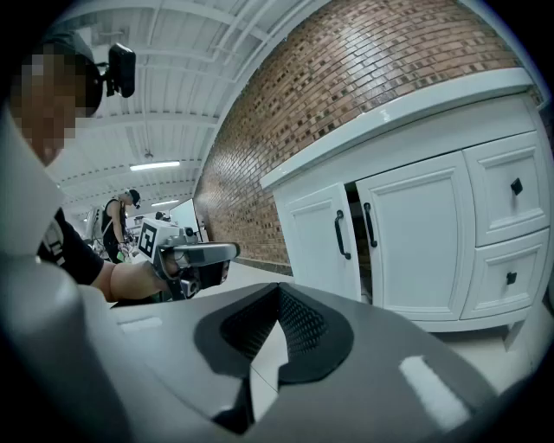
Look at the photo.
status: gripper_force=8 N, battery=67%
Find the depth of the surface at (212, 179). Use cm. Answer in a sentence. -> The depth of the surface at (212, 179) is 259.4 cm.
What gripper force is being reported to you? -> 8 N
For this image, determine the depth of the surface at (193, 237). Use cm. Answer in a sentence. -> Along the camera's viewing axis, the surface at (193, 237) is 24.1 cm out.
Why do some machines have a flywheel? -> A flywheel stores rotational energy and helps keep the machine's speed steady.
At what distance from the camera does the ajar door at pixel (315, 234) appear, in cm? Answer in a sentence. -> The estimated depth of the ajar door at pixel (315, 234) from the camera is 45.9 cm.
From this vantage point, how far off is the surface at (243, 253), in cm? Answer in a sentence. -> The z-distance from the camera to the surface at (243, 253) is 211.4 cm.
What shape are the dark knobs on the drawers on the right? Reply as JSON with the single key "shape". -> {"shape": "diamond"}
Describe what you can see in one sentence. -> A white cabinet with dark handles stands against a brick wall, while a person holding a gripper device is on the left and another person stands in the background.
